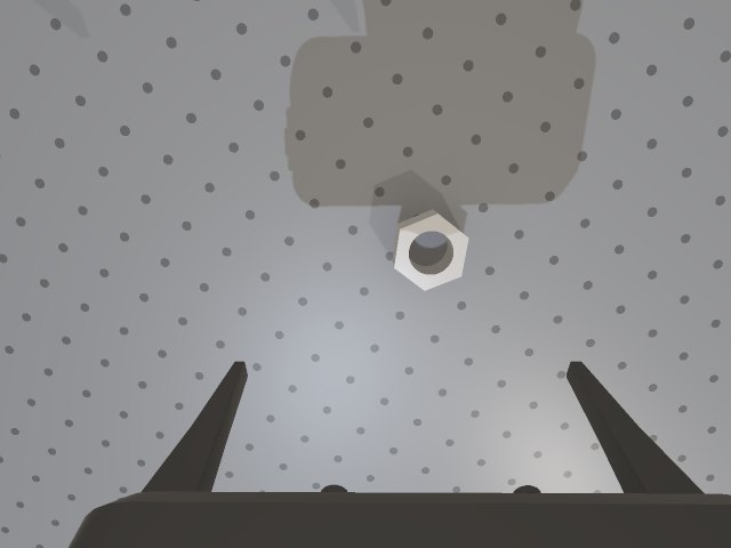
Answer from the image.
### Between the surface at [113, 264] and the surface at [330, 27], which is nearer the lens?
the surface at [330, 27]

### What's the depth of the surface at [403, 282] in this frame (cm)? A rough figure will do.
23 cm

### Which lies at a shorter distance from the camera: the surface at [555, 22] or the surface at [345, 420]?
the surface at [555, 22]

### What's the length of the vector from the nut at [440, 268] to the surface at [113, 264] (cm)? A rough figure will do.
16 cm

